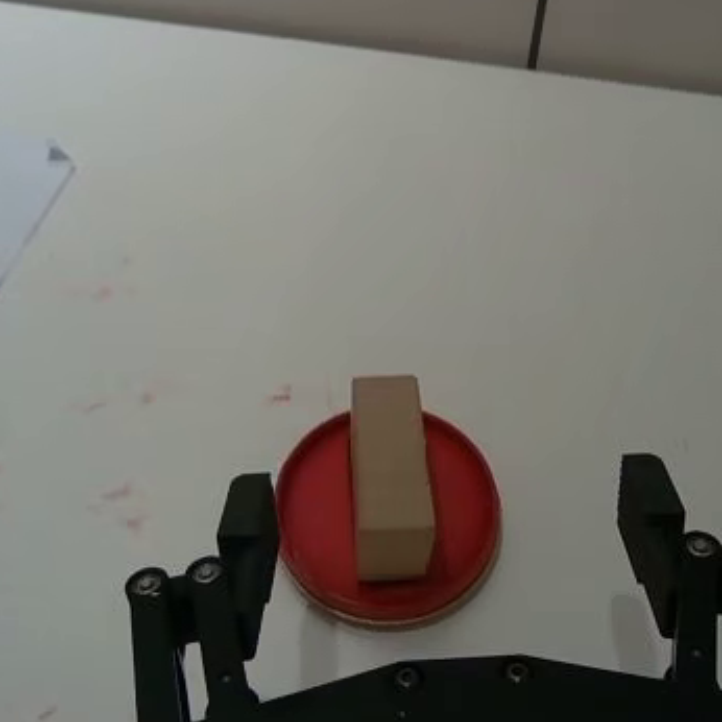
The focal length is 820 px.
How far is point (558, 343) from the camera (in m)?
0.302
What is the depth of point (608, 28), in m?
0.407
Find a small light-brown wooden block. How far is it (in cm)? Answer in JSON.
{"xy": [389, 449], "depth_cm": 21.5}
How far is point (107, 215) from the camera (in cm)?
33.4
